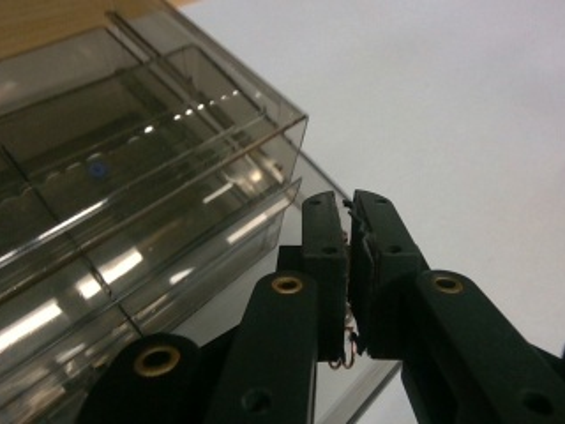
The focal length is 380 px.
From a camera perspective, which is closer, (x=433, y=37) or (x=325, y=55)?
(x=325, y=55)

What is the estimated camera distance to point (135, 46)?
19.6 centimetres

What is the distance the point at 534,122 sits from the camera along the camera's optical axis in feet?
1.041

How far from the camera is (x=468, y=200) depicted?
0.860 feet

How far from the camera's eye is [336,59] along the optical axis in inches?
12.74

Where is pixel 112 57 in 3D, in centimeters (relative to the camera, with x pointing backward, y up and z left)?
(-21.0, 8.3, 9.1)

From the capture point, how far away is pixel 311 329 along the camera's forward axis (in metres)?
0.061

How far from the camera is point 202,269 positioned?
0.561 feet

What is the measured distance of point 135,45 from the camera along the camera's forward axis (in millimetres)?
195

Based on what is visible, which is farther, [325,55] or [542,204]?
[325,55]

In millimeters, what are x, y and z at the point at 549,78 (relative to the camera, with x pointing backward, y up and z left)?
(-355, 130, -261)

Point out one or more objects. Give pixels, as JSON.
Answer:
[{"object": "box", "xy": [110, 204]}]

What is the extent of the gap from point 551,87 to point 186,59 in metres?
0.355

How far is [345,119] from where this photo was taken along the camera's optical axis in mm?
288

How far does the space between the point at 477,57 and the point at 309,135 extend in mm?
210

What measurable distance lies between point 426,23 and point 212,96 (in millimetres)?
308

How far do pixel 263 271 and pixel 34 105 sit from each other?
0.144m

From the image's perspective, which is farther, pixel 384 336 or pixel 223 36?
pixel 223 36
